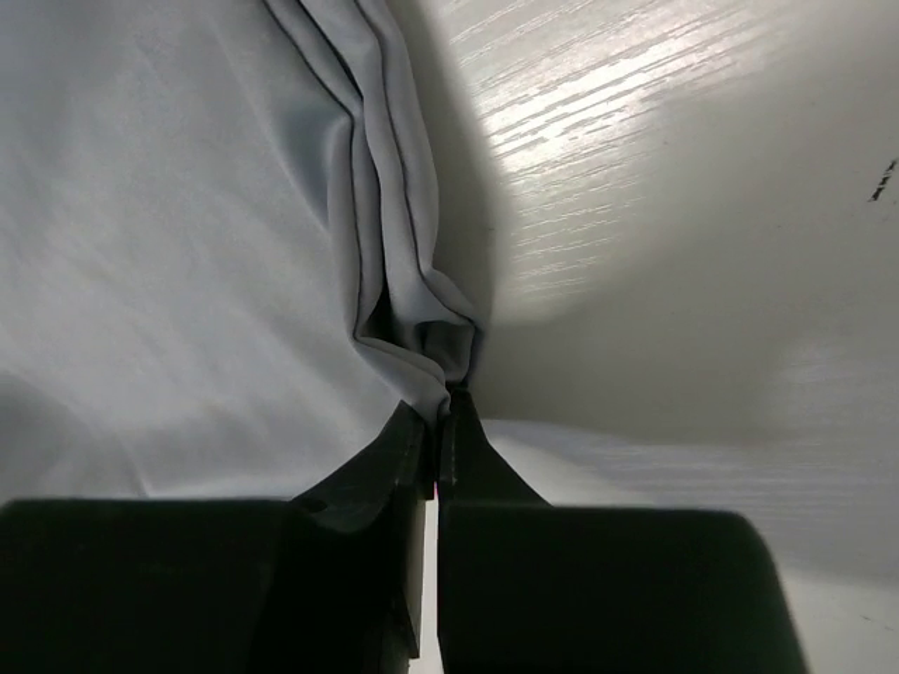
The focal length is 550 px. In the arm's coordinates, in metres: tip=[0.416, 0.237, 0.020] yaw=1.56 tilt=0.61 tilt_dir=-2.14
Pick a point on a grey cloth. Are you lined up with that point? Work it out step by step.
Grey cloth: at (226, 301)
Where the gripper would land if lowered straight down: (441, 402)
Error right in the image ≈ -0.079 m
Error up in the image ≈ 0.011 m
Image right, in the arm's axes = (cos(yaw), sin(yaw)) = (cos(1.56), sin(1.56)) = (0.011, 1.000)
Image up, in the arm's axes = (-sin(yaw), cos(yaw)) = (-1.000, 0.011)
Move = error right × image right + error up × image up = -0.079 × (0.011, 1.000) + 0.011 × (-1.000, 0.011) = (-0.012, -0.079) m
Goal = tip + move = (0.416, 0.237) + (-0.012, -0.079) = (0.404, 0.158) m
Distance to move = √((-0.012)² + (-0.079)²) = 0.080 m
Lined up (within 0.02 m)? 0.080 ≥ 0.02, so no
